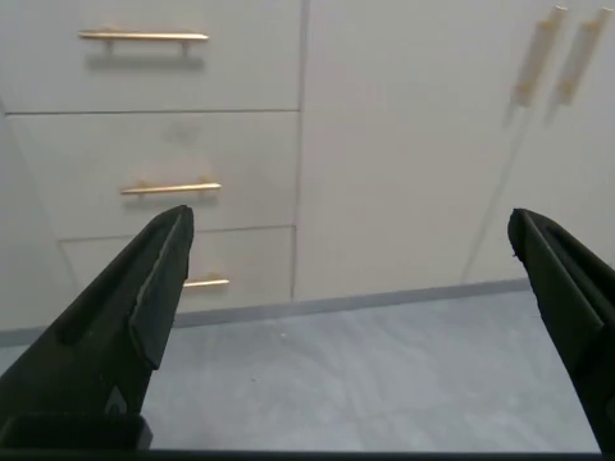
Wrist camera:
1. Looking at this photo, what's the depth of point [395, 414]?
It's 89.4 cm away.
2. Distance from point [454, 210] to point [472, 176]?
My estimate is 9.0 cm.
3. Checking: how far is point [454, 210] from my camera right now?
Its depth is about 89.7 cm.
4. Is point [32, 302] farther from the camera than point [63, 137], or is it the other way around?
Point [32, 302] sits farther back.
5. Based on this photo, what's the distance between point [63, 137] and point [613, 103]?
Somewhere around 97.1 cm.
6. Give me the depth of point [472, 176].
Maybe 84.2 cm.
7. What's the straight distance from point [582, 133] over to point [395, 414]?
Estimated: 70.1 cm.
